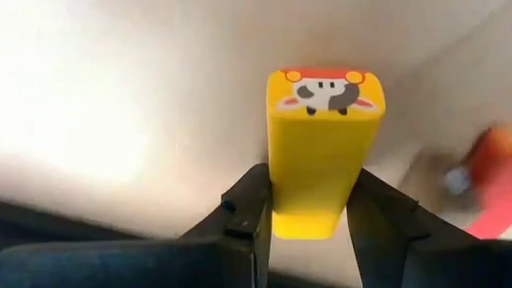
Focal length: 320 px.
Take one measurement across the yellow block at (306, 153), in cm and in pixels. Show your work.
Actual size ≈ 2.4 cm
Endpoints: (269, 153), (366, 153)
Size in the image = 366 - 269 = 97 px
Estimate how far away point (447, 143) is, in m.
0.112
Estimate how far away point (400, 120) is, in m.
0.104
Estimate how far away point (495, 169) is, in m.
0.103
